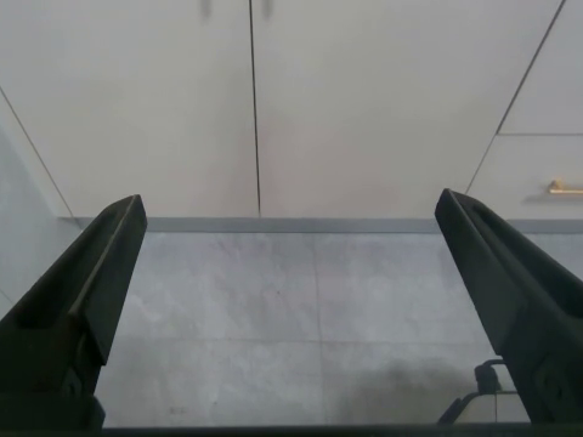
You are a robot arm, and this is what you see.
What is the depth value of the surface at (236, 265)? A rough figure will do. Roughly 93 cm.
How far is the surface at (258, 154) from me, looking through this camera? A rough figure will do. Roughly 73 cm.
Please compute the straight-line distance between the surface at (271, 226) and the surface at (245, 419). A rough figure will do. Roughly 44 cm.
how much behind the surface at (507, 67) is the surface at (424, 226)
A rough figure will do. Roughly 36 cm.
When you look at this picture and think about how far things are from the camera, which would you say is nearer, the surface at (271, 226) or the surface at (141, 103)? The surface at (141, 103).
